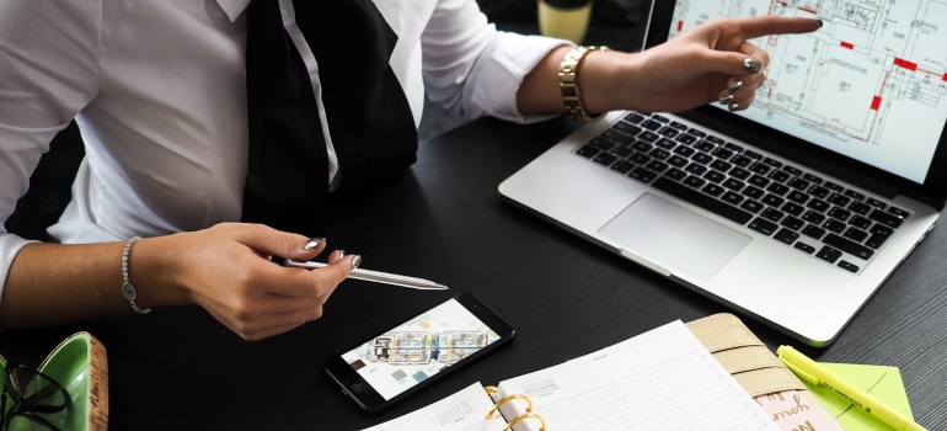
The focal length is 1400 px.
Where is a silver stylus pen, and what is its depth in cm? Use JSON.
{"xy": [376, 276], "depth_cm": 101.8}
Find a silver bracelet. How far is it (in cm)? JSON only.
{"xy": [126, 281], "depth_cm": 101.4}
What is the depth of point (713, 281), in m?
1.060
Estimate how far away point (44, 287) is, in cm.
102.2
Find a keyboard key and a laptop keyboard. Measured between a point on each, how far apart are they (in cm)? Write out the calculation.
Keyboard key: pixel (702, 201), depth ≈ 114.5 cm
Laptop keyboard: pixel (748, 189), depth ≈ 115.3 cm
Difference in the image plane ≈ 4.0 cm
Depth difference = 115.3 - 114.5 = 0.8 cm
Distance = √(difference in the image plane² + depth difference²) = √(4.0² + 0.8²) = 4.1 cm
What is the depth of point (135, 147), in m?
1.085
